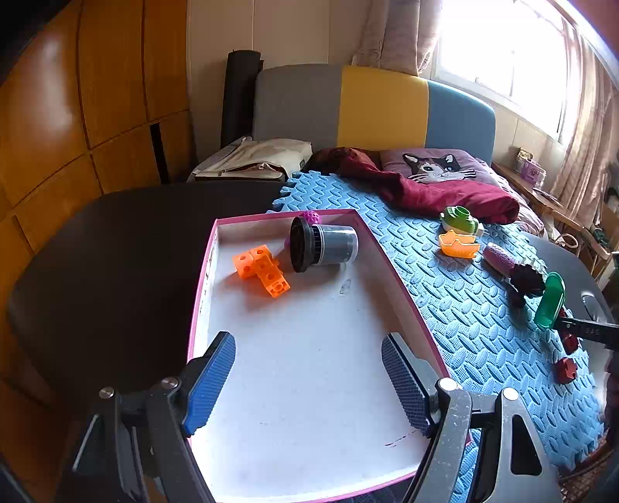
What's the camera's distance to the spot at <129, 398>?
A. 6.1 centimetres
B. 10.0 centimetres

A.

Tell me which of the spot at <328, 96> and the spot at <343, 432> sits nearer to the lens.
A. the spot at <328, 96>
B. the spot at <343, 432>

B.

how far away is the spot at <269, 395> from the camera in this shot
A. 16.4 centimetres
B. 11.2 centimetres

A.

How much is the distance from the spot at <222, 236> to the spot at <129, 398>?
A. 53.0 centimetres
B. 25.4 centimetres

B.

